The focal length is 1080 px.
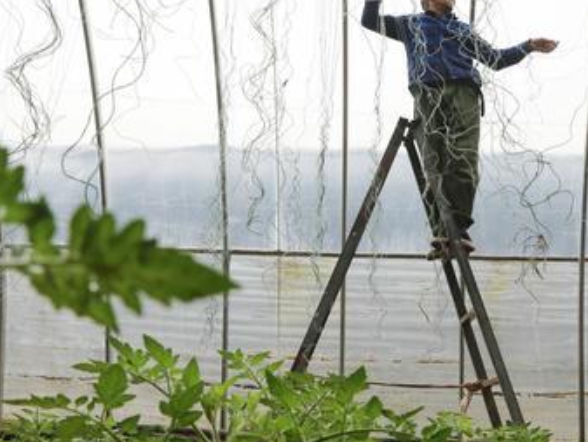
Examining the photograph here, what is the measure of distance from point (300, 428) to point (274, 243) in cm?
630

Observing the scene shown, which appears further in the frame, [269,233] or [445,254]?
[269,233]

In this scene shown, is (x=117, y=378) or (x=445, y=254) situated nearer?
(x=117, y=378)

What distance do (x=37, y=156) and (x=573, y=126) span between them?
13.2 ft

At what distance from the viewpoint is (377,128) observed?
6741 millimetres

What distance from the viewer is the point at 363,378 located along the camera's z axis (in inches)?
73.6

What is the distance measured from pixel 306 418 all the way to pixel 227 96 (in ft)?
18.7

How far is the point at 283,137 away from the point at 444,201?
2097mm

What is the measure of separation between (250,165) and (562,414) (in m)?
3.10

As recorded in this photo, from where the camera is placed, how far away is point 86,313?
0.80 m

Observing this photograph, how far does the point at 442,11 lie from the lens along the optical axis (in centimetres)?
645

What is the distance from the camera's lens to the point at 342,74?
7.86 meters

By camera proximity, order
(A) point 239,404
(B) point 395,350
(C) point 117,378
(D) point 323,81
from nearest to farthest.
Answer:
(C) point 117,378
(A) point 239,404
(D) point 323,81
(B) point 395,350

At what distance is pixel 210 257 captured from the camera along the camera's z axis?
846 cm

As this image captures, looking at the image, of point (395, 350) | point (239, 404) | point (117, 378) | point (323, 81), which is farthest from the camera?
point (395, 350)

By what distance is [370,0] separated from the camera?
636 cm

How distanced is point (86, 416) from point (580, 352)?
275 inches

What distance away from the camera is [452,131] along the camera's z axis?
6.33 metres

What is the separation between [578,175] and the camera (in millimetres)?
8240

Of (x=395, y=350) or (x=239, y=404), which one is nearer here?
(x=239, y=404)

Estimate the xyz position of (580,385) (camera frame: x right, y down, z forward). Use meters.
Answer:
(2.14, 1.23, 8.24)

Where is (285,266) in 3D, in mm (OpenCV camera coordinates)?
(-67, 345, 8241)

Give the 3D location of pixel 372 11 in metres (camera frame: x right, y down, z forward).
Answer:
(0.46, -1.23, 6.39)
